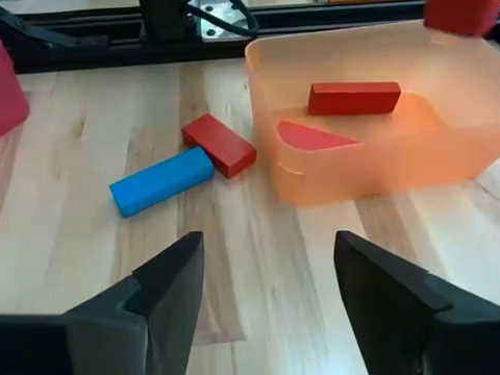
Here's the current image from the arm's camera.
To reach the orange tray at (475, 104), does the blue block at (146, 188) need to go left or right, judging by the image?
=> Right.
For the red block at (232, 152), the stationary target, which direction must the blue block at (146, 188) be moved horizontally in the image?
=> Right.
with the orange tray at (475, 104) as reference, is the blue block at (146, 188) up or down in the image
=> Down.
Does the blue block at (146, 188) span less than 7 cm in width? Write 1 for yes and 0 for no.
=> 1
